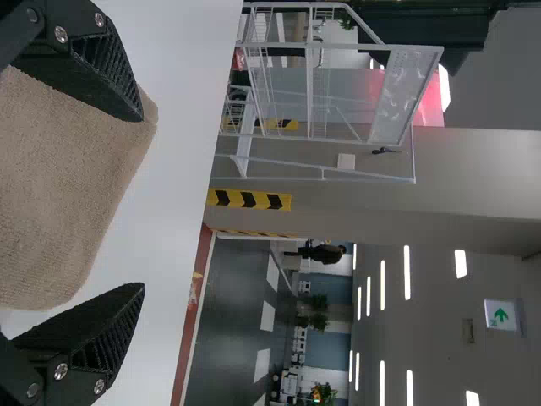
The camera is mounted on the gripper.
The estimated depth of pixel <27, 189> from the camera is 20 centimetres.
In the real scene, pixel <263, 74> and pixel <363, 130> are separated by 85 centimetres, point to point.
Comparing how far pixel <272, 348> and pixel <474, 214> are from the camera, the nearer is pixel <474, 214>.
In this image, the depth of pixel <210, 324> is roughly 343 centimetres.
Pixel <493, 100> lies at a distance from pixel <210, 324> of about 384 centimetres.
